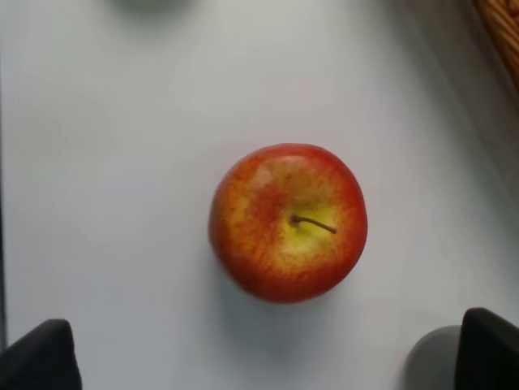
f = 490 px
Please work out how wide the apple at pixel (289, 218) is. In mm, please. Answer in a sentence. That'd be about 75 millimeters.
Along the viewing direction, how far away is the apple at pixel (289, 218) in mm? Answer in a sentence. That's 227 millimeters.
